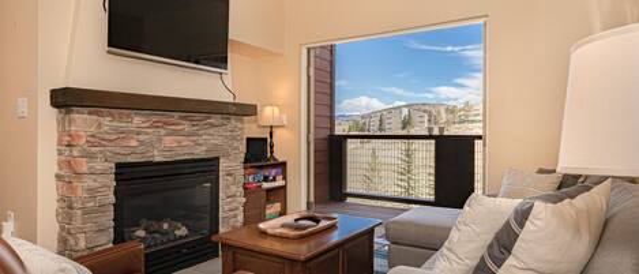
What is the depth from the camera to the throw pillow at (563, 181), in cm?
253.9
